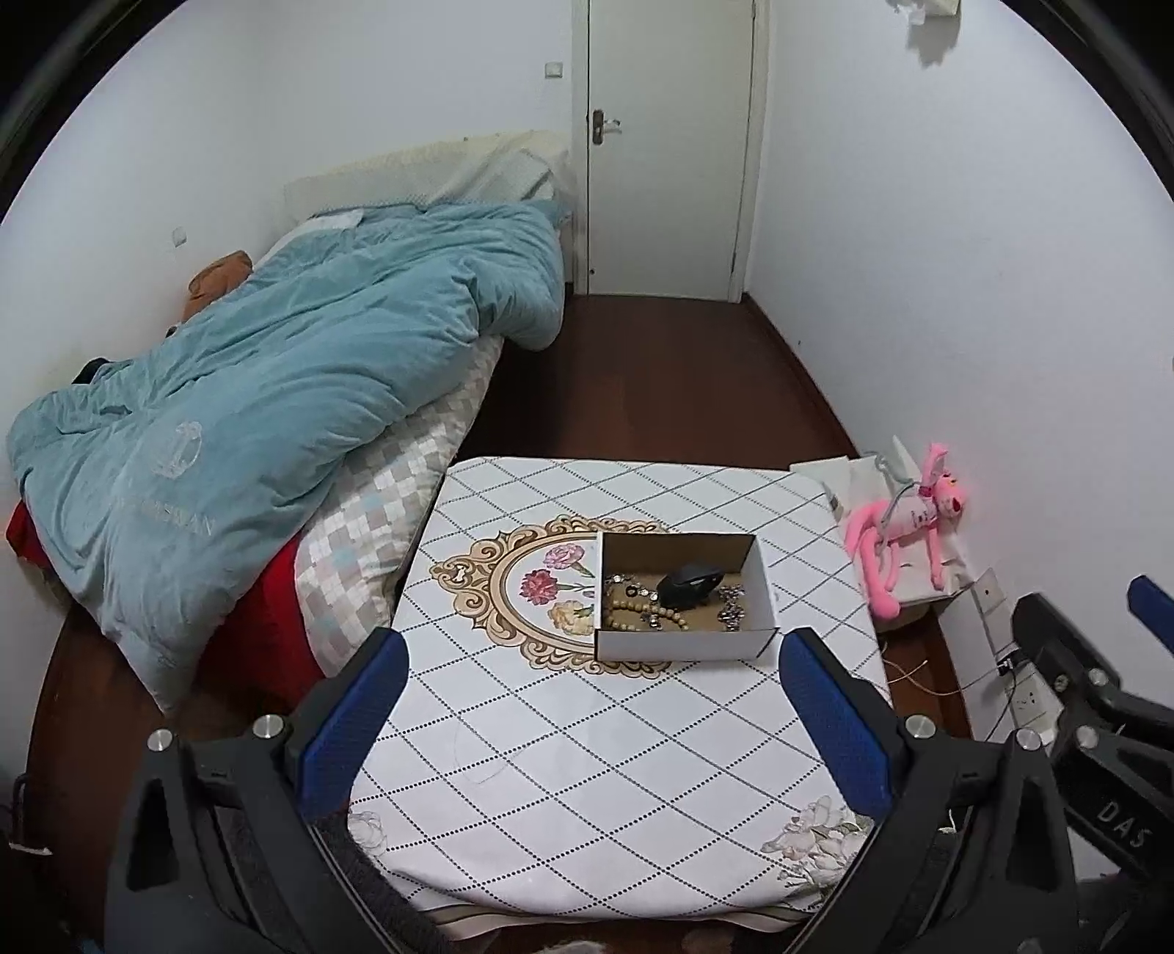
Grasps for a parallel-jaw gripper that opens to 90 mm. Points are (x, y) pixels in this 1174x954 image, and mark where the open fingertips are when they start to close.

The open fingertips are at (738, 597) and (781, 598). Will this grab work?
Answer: Yes

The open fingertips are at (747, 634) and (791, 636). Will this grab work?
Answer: No

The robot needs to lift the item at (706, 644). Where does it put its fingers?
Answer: [[679, 667], [684, 627]]

